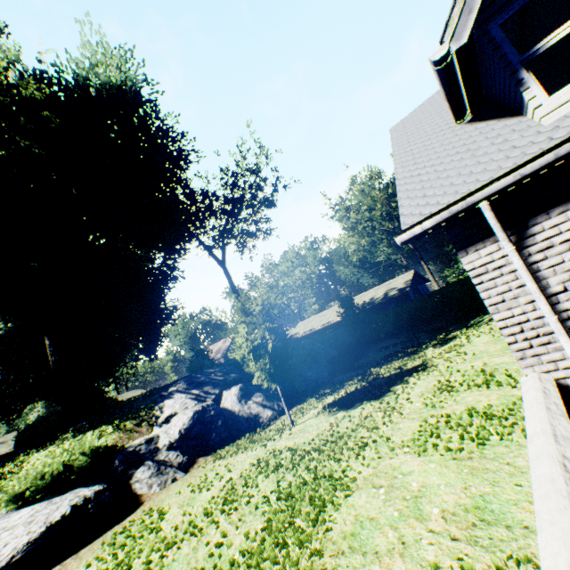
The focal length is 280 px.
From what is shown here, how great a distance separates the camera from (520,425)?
176 inches

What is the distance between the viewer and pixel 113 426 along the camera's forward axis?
39.2 feet

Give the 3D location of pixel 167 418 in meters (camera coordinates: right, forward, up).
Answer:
(-4.71, 11.46, -5.35)

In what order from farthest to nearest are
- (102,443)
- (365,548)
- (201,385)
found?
(201,385), (102,443), (365,548)

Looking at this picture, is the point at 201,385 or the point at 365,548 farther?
the point at 201,385

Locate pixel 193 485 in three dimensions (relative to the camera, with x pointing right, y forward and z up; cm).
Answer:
(-253, 789, -556)

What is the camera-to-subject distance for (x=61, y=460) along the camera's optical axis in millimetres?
8930

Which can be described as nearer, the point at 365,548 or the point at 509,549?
the point at 509,549

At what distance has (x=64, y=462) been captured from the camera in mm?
8781

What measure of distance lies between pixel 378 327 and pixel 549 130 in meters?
25.1

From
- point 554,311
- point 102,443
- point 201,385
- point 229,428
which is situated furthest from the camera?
point 201,385

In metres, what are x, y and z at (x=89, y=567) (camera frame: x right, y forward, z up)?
(-3.91, 5.71, -5.66)

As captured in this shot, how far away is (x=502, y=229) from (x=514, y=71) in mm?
2255

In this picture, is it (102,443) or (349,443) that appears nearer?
(349,443)

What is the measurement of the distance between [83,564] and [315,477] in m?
5.28

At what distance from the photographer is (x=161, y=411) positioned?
1220cm

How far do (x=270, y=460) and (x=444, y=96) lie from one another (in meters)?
8.87

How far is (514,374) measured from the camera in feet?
20.9

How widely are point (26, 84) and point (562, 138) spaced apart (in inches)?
843

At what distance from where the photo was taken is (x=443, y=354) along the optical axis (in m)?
10.6

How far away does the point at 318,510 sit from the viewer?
175 inches

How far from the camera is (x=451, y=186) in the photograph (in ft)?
14.7

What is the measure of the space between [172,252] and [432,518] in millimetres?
28852
